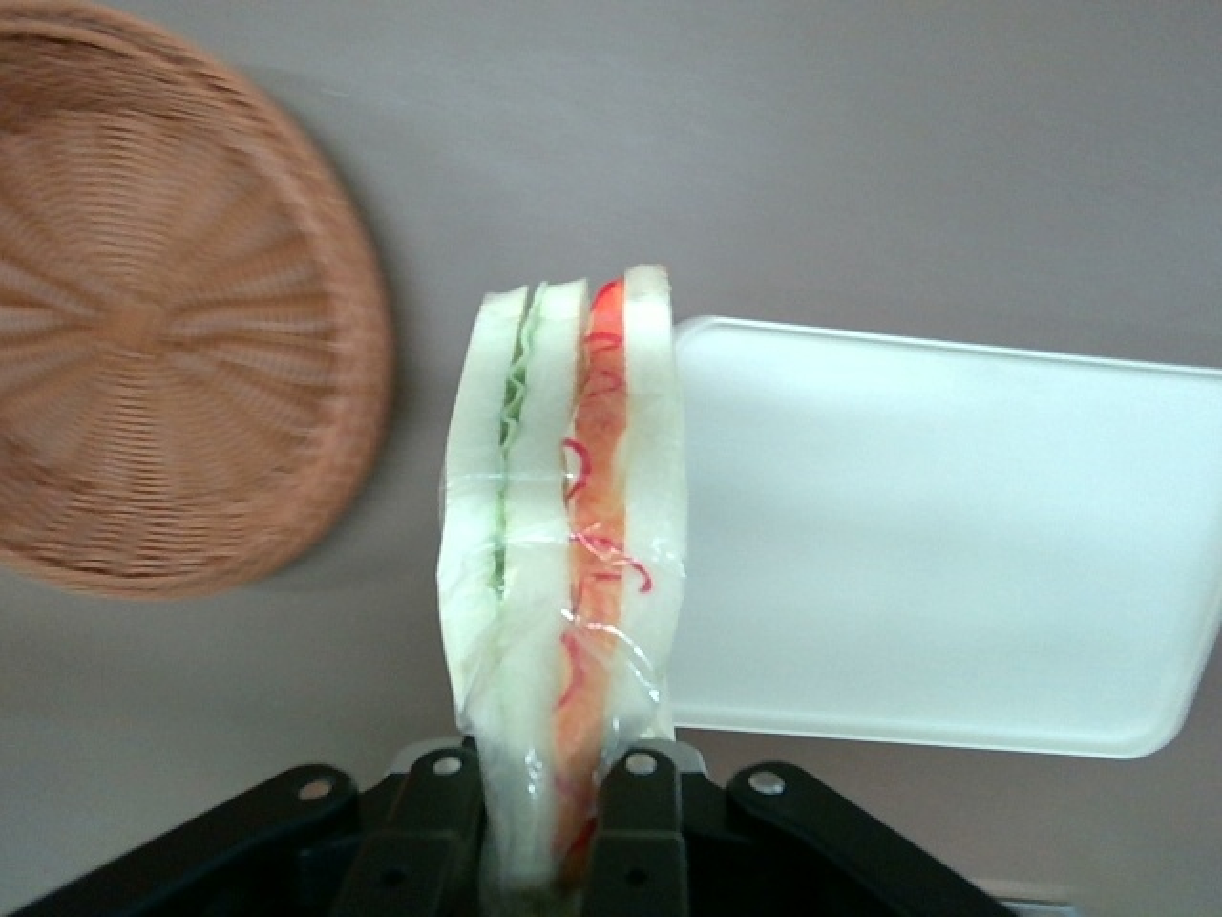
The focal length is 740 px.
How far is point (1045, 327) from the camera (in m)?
0.426
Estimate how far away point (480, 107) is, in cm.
39.1
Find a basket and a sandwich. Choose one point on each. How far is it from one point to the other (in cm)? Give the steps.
Basket: pixel (165, 308), depth ≈ 40.5 cm
Sandwich: pixel (566, 574), depth ≈ 13.3 cm
Gap in the image plane ≈ 26.2 cm
Depth gap = 40.5 − 13.3 = 27.2 cm
Straight-line distance = √(gap in the image plane² + depth gap²) = √(26.2² + 27.2²) = 37.8 cm
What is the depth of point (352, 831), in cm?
10.6
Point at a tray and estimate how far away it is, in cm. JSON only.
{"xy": [936, 537], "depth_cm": 46.0}
